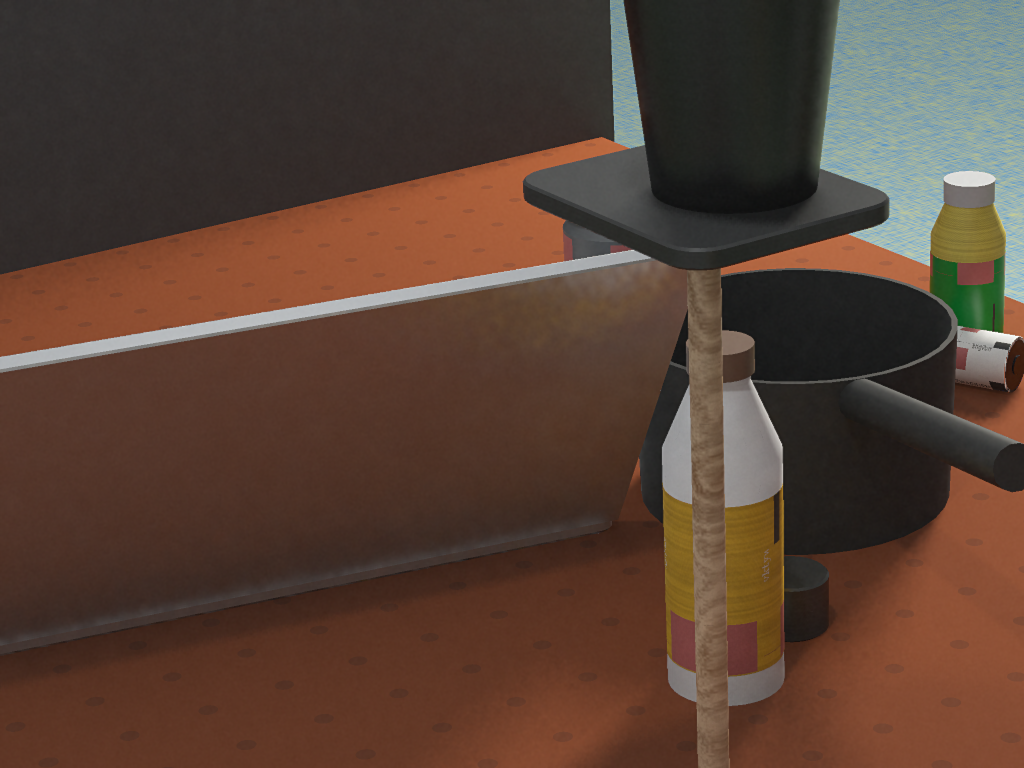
**Question:** Depth-wise, the bottle @ (970, 252) or the laptop @ (324, 443): which comes first?
**Answer:** The laptop.

**Question:** Along the viewing direction, how far away is the pot @ (852, 417)?
**Answer:** 1.25 meters.

**Question:** Depth to point (781, 262), please.
**Answer:** 1.71 meters.

